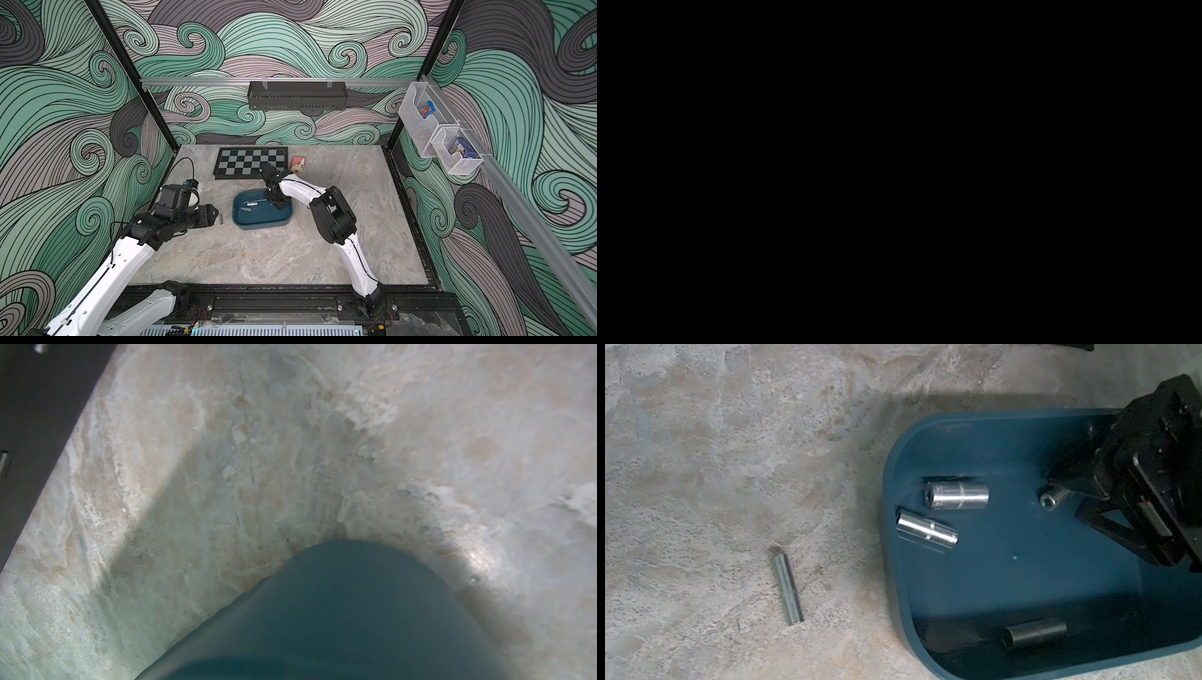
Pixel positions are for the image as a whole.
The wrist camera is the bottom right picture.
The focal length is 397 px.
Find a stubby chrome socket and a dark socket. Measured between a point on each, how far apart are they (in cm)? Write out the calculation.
Stubby chrome socket: at (956, 493), depth ≈ 30.0 cm
Dark socket: at (1035, 634), depth ≈ 29.6 cm
Offset in the image plane ≈ 11.5 cm
Depth offset = 30.0 − 29.6 = 0.4 cm
Distance = √(offset in the image plane² + depth offset²) = √(11.5² + 0.4²) = 11.5 cm
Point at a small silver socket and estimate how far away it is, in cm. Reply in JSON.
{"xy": [1051, 499], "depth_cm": 32.5}
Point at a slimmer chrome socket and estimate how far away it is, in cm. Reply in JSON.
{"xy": [926, 529], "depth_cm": 29.6}
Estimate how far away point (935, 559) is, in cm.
30.6
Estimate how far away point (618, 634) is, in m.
0.253
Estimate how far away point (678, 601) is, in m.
0.264
